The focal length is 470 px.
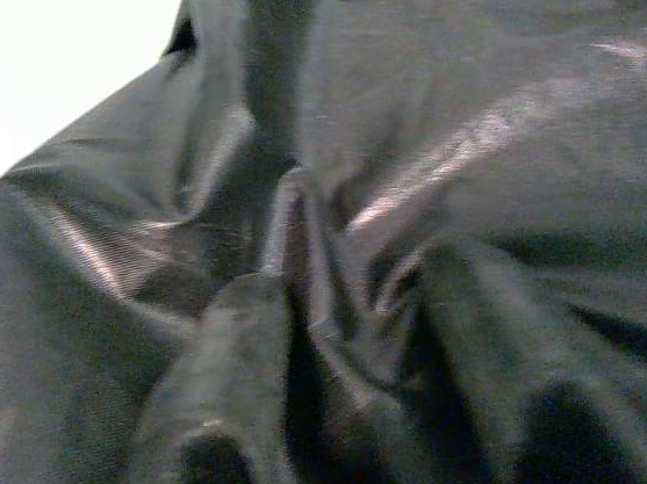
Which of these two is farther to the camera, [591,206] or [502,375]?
[591,206]

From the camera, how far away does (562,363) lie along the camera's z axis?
5.8cm

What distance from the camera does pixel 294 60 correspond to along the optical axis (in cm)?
11.7

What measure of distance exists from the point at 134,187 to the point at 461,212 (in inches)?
2.89

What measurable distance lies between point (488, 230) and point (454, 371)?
0.126 feet

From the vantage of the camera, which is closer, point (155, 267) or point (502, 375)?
point (502, 375)

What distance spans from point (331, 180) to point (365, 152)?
0.035 ft

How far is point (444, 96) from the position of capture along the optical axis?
0.110 meters

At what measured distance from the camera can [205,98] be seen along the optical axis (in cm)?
11.4

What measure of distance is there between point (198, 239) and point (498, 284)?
6.1 cm

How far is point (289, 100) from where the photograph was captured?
11.3 cm

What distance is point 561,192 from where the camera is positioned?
0.327 feet

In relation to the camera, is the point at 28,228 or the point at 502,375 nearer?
the point at 502,375

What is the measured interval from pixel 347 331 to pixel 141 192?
55 millimetres

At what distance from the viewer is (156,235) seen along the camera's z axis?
100 millimetres

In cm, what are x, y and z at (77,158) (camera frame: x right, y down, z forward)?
(-5.7, -1.9, 10.6)

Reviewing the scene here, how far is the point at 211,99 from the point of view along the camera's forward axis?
11.3 cm

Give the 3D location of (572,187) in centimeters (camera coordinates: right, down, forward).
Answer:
(5.2, -1.2, 9.9)

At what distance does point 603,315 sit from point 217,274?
3.00 inches

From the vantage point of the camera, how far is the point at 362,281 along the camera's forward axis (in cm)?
10.1

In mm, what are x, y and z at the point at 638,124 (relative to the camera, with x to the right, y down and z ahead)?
(68, -25, 101)
